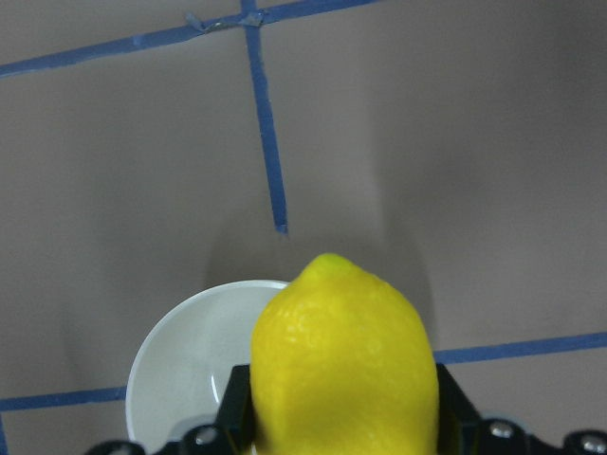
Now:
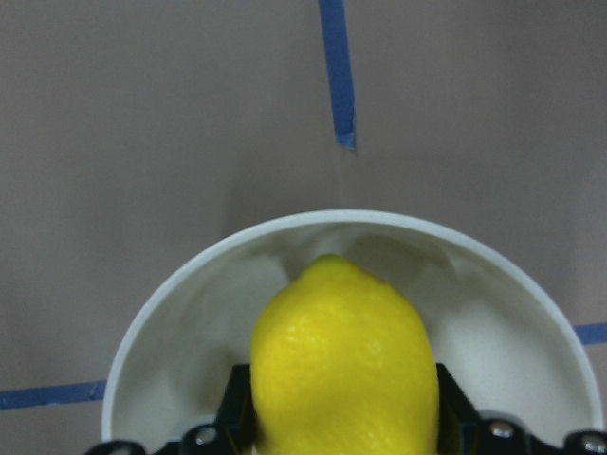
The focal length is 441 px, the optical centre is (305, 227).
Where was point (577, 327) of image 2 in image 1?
[439, 352]
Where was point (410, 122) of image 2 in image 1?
[322, 218]
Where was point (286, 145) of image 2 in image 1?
[245, 231]
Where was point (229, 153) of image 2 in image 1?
[209, 236]
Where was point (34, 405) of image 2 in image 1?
[77, 403]
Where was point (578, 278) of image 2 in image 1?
[436, 319]
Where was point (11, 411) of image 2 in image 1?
[61, 408]
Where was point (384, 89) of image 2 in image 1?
[305, 198]
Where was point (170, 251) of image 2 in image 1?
[170, 299]
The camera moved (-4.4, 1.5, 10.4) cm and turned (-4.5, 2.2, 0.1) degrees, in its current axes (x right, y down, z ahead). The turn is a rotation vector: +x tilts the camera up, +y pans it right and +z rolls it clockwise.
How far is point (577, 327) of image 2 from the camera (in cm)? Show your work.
Same point in image 1: (439, 352)
Lens distortion: small
Corrected for the turn = (439, 352) rotated by (4.5, -2.2, -0.1) degrees = (419, 314)
Parallax in x = 419 - 577 = -158 px
Pixels from centre = 419 - 305 = 114 px
Depth = (focal length * move right - pixels from centre * move ahead) / parallax = (441 * (-4.4) - 114 * 10.4) / (-158) = (-1940.4 - 1185.6) / (-158) = -3126 / (-158) = 19.8 cm
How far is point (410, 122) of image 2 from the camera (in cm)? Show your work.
Same point in image 1: (322, 218)
Lens distortion: small
Corrected for the turn = (322, 218) rotated by (4.5, -2.2, -0.1) degrees = (305, 183)
Parallax in x = 305 - 410 = -105 px
Pixels from centre = 305 - 305 = 0 px
Depth = (focal length * move right - pixels from centre * move ahead) / parallax = (441 * (-4.4) - 0 * 10.4) / (-105) = (-1940.4 - 0) / (-105) = -1940.4 / (-105) = 18.5 cm
